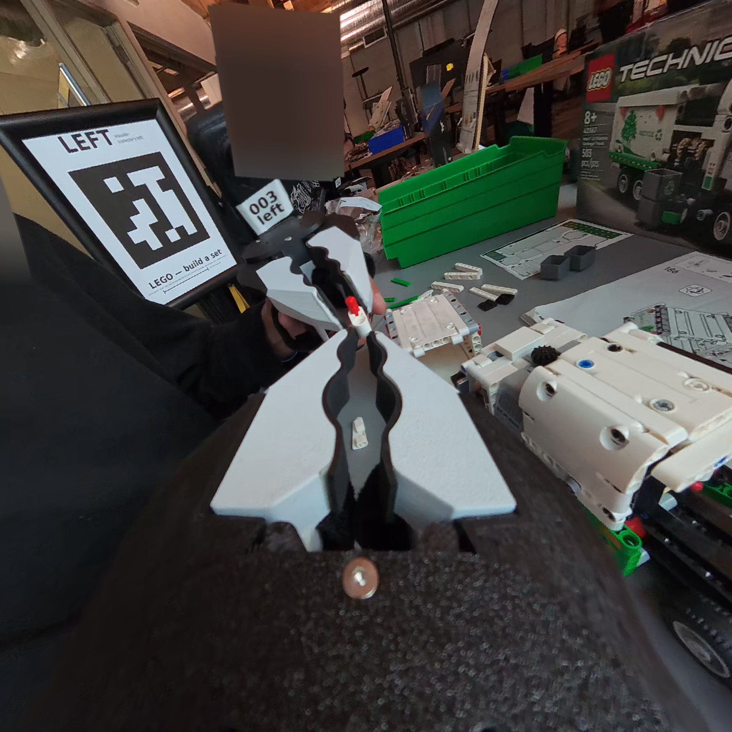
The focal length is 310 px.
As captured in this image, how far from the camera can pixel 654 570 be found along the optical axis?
0.154 metres

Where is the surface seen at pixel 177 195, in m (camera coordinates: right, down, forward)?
(-0.348, -0.316, 0.567)

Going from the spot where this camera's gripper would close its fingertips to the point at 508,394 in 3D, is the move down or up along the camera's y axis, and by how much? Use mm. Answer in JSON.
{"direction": "down", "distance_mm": 32}

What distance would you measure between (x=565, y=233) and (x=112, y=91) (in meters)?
3.951

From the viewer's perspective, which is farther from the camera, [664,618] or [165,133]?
[165,133]

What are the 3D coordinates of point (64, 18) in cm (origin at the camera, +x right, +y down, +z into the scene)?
(-230.2, -264.8, 234.3)

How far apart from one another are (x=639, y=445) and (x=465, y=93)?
4.580 ft

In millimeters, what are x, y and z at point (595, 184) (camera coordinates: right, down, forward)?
(310, -245, 414)

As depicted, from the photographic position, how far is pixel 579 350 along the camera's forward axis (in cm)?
14.9

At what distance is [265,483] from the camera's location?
68mm

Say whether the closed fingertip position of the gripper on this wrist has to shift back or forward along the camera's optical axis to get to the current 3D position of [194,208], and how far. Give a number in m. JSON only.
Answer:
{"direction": "forward", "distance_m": 0.439}

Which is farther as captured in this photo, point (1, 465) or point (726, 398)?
point (1, 465)

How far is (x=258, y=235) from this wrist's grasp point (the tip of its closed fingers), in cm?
16.7

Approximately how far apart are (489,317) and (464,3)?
7.565m

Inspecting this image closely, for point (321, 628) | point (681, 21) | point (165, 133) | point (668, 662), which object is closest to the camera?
point (321, 628)

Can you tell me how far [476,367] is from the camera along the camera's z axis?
199 millimetres

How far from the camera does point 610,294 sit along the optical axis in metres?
0.310

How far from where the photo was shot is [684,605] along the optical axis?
0.403ft

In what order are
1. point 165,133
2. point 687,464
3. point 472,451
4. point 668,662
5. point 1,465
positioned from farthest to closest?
point 165,133 > point 1,465 > point 668,662 > point 687,464 > point 472,451

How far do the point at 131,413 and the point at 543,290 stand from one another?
455mm

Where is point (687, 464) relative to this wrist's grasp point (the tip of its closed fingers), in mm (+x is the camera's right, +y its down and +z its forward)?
(111, 49, -47)

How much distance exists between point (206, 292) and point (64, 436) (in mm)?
454

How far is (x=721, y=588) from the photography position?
12.8cm

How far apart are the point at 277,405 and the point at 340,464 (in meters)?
0.029

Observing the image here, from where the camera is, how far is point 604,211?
415 millimetres

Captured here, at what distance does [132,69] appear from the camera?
284.7 cm

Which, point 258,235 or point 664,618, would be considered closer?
point 664,618
